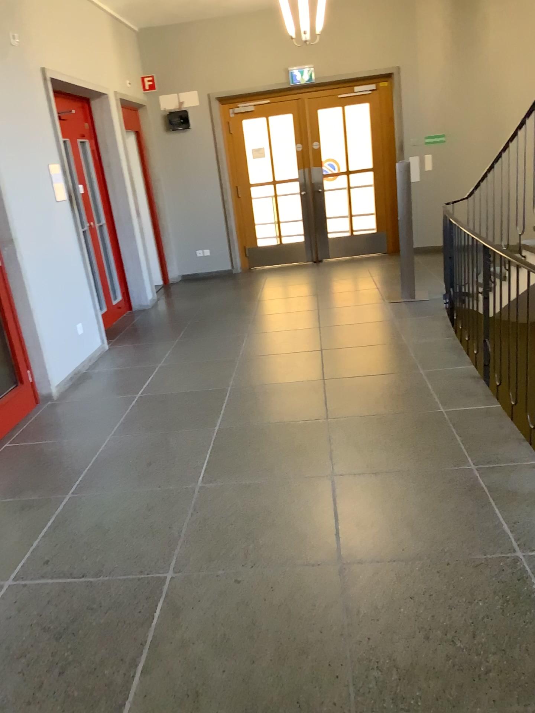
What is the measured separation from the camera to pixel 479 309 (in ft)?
12.5

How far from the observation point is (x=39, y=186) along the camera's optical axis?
4621 millimetres

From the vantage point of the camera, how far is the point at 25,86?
4.42 m

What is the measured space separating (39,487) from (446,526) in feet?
6.97

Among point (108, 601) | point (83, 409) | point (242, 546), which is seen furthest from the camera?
point (83, 409)

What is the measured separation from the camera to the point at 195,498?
294cm

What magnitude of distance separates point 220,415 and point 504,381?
5.75ft

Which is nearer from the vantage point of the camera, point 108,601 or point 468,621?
point 468,621

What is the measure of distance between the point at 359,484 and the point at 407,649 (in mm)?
1017

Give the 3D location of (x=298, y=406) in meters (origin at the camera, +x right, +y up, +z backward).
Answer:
(0.21, -0.38, -3.85)

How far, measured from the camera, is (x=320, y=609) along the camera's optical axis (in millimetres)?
2123

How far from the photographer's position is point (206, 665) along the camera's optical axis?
194cm

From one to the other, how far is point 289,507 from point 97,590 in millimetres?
910

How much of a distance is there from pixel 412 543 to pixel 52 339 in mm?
3256

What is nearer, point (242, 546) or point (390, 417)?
point (242, 546)

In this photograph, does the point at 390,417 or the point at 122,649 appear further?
the point at 390,417

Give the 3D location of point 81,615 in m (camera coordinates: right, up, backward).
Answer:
(-0.70, -1.01, -2.24)

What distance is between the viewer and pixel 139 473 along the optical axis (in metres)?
3.24

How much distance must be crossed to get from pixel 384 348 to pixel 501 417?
1470mm

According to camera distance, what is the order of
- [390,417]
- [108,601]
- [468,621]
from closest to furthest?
1. [468,621]
2. [108,601]
3. [390,417]

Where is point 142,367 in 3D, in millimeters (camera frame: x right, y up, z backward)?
(-1034, -158, -4941)

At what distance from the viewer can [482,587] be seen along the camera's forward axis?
2135 millimetres

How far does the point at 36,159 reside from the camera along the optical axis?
181 inches
